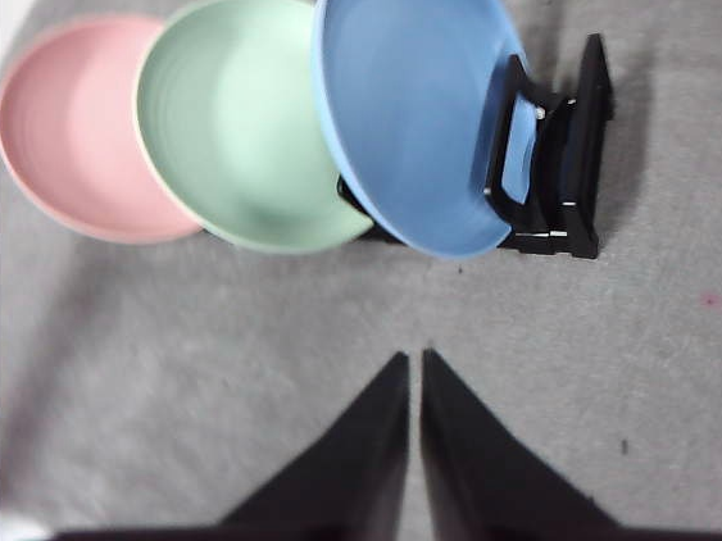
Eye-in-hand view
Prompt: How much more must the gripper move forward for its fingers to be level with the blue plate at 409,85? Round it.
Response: 27 cm.

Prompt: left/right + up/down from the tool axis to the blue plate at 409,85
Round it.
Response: 0 cm left; 3 cm up.

